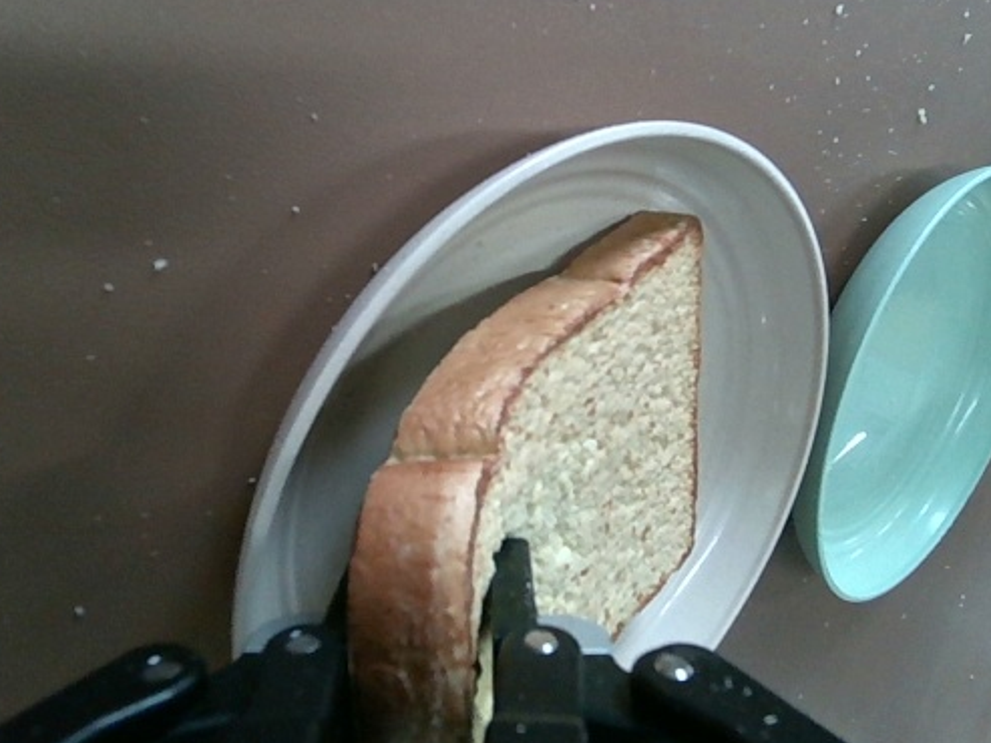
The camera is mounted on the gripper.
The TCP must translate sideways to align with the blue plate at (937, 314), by 220 millimeters right.
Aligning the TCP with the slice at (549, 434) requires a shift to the right.
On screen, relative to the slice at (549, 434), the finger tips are lower.
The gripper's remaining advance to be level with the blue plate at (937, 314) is 204 millimeters.
